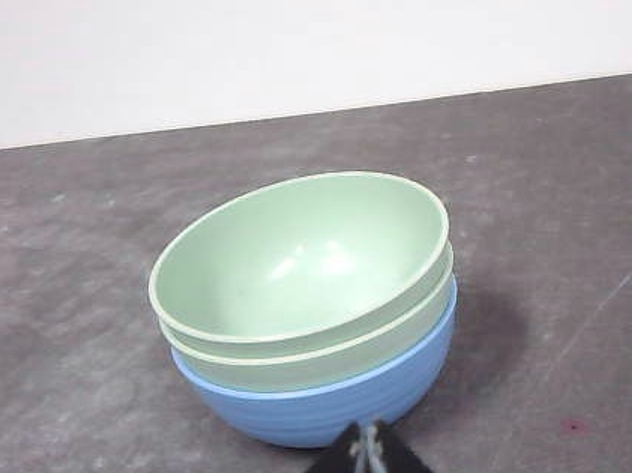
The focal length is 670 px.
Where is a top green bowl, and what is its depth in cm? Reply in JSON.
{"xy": [306, 262], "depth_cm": 37.3}
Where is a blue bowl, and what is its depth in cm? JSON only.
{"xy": [303, 419], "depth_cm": 27.4}
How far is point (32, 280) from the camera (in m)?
0.533
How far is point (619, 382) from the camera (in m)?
0.316
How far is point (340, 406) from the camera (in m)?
0.271
